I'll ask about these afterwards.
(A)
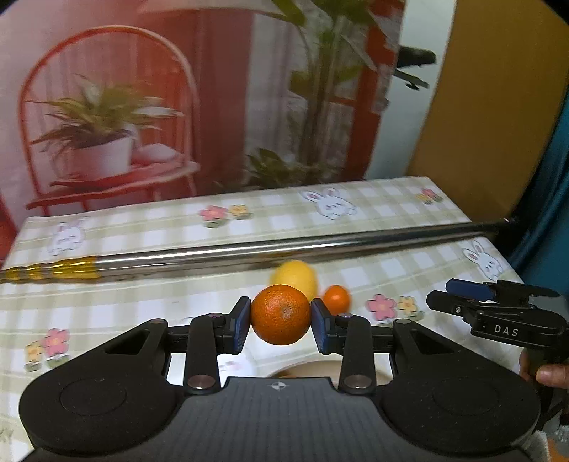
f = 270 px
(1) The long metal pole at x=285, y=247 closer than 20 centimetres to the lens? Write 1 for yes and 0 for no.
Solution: 0
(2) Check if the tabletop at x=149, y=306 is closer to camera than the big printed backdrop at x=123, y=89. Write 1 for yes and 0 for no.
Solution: 1
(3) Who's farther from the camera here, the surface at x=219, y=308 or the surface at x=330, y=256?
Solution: The surface at x=330, y=256
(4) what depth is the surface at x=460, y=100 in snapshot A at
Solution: ~43.2 centimetres
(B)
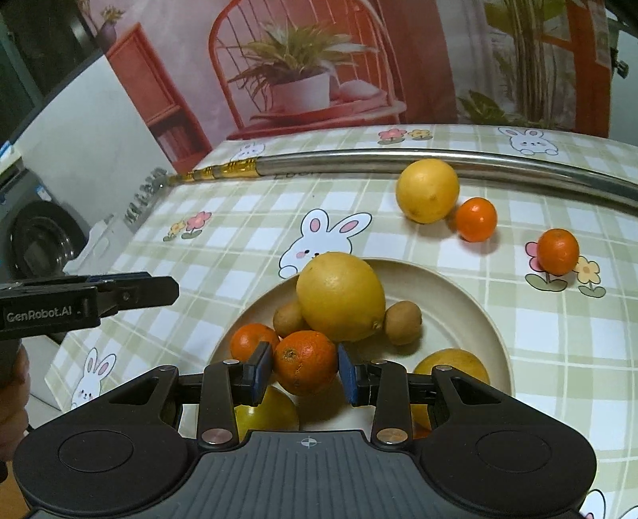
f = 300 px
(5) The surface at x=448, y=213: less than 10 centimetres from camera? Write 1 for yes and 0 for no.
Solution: 0
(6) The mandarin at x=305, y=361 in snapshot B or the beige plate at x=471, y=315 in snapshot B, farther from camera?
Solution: The beige plate
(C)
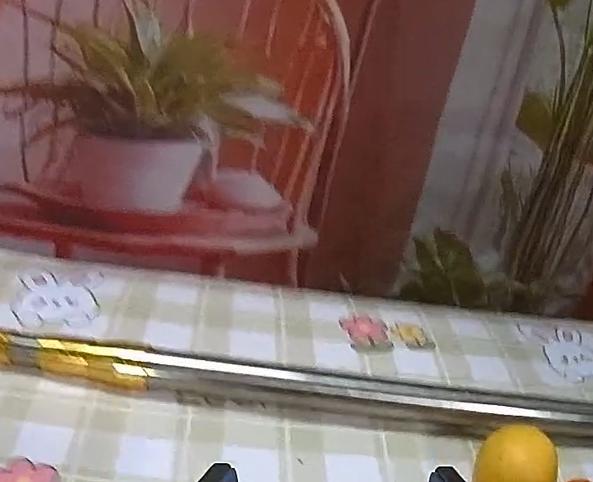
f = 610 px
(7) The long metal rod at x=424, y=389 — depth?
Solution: ~40.6 centimetres
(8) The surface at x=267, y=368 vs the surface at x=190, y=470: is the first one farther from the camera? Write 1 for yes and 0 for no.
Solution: 1
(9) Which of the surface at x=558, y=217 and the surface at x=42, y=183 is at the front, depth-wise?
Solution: The surface at x=42, y=183
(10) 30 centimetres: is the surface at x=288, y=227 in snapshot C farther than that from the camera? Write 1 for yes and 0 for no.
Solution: 1
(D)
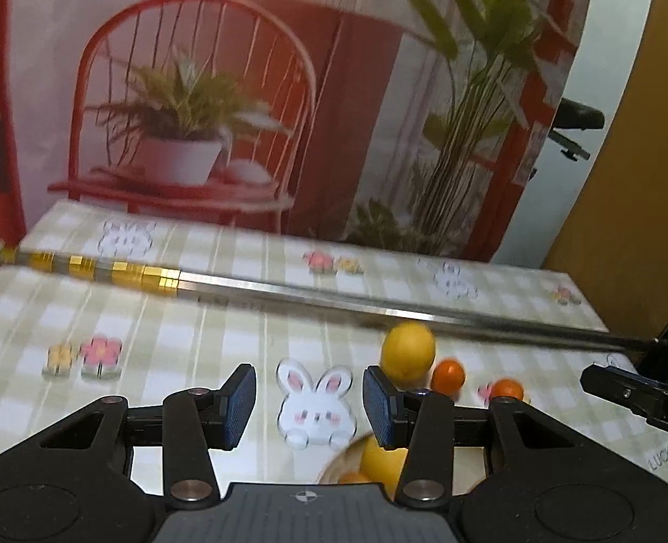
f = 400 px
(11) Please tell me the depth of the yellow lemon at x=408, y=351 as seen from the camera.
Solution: ~36.7 centimetres
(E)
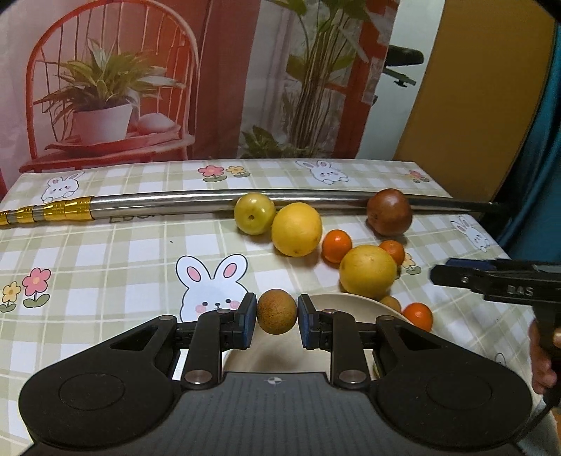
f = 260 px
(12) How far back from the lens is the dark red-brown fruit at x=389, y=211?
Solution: ~31.5 centimetres
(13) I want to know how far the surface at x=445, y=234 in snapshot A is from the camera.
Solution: ~39.9 centimetres
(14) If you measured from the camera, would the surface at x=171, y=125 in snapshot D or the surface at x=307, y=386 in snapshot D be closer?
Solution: The surface at x=307, y=386 in snapshot D
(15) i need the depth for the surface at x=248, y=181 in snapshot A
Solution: ~66.4 centimetres
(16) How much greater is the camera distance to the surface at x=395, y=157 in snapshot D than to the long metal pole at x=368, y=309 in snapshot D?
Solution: ~27.3 centimetres
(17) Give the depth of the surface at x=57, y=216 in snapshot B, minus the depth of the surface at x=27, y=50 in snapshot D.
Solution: 61.2 centimetres
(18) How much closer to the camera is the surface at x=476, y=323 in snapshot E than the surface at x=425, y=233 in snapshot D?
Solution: 57.0 centimetres
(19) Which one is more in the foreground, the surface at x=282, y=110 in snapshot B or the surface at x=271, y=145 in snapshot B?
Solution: The surface at x=271, y=145 in snapshot B
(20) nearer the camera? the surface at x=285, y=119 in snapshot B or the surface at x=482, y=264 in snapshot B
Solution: The surface at x=482, y=264 in snapshot B
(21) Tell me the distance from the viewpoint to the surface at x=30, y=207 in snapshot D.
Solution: ~57.6 centimetres
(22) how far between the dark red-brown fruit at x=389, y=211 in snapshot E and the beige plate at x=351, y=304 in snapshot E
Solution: ~15.0 centimetres
